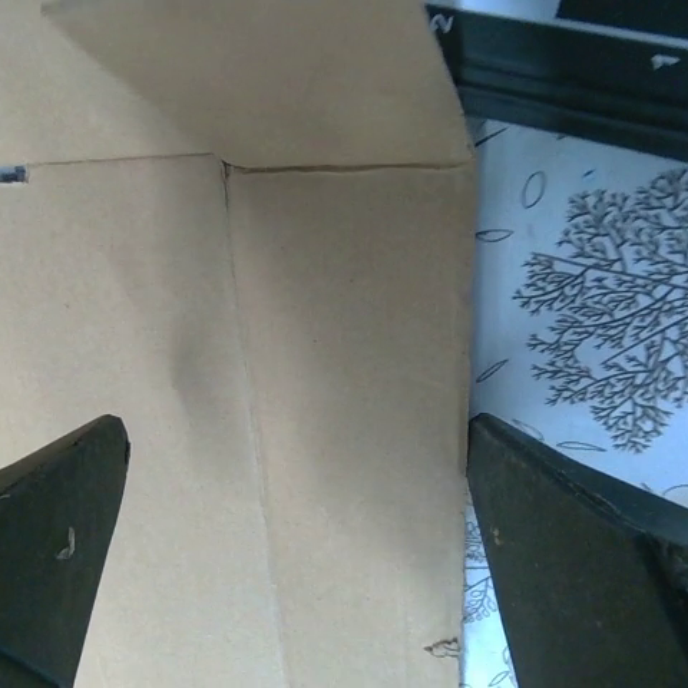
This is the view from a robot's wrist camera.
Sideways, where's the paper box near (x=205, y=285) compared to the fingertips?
2.3 cm to the left

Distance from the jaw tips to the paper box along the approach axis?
3.5 cm

